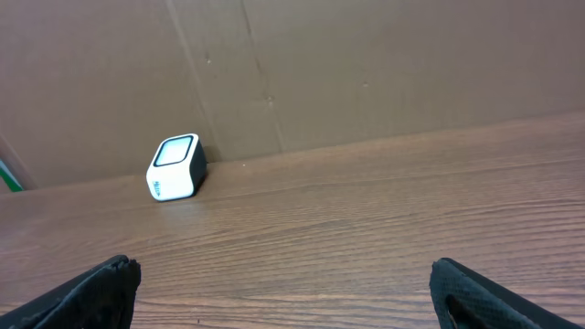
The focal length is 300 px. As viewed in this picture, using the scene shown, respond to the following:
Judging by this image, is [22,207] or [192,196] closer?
[192,196]

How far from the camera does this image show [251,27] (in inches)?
21.62

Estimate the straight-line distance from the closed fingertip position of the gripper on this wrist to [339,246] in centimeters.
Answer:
28.0

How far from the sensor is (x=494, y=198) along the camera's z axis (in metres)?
0.370

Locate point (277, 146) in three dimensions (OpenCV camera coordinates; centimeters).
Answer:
(-2.8, -3.6, 65.6)

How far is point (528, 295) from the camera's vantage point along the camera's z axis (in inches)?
9.97

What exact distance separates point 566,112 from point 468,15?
0.253 meters

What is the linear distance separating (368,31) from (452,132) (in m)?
0.245

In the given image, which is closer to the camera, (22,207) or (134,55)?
(134,55)

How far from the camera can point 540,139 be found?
0.465 m

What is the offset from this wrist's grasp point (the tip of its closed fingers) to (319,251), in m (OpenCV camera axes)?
(0.036, 0.073, 0.265)

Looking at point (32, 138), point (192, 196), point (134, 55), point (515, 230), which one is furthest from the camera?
point (32, 138)

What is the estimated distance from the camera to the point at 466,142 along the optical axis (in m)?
0.514

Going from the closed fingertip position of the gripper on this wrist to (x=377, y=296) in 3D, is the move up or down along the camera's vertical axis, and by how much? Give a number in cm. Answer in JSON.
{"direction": "down", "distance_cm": 9.5}

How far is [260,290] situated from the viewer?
32.6cm

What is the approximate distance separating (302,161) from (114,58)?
455 mm

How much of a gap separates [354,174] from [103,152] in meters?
0.639

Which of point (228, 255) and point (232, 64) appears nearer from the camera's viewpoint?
point (228, 255)

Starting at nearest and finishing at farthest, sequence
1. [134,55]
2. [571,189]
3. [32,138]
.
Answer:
[571,189] < [134,55] < [32,138]

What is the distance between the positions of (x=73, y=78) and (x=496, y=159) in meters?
0.856

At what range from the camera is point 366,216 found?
39.9cm

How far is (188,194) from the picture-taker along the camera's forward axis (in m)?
0.560

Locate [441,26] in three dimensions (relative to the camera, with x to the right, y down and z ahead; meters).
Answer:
(0.255, -0.230, 0.496)

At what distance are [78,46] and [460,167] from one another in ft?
2.552

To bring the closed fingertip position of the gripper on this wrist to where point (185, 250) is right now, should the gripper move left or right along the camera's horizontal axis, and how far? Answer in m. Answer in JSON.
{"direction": "left", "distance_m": 0.150}

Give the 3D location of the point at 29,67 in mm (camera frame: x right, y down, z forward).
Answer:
(-598, -221, 675)

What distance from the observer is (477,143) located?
1.646 ft
